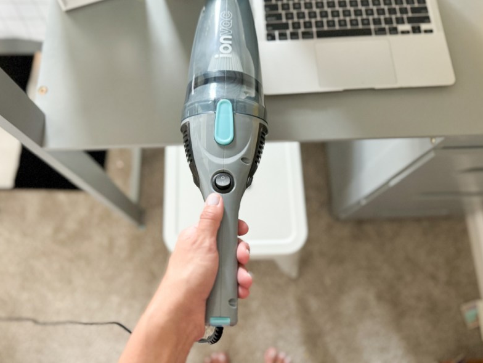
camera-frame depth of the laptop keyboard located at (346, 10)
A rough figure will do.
About 98cm.
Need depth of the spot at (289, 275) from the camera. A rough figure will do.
About 145cm.
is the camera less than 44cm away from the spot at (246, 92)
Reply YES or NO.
NO.
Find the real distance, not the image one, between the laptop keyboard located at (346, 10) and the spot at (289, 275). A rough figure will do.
About 68cm.
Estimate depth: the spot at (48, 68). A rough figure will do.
About 97cm.
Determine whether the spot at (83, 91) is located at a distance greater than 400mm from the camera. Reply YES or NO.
YES.
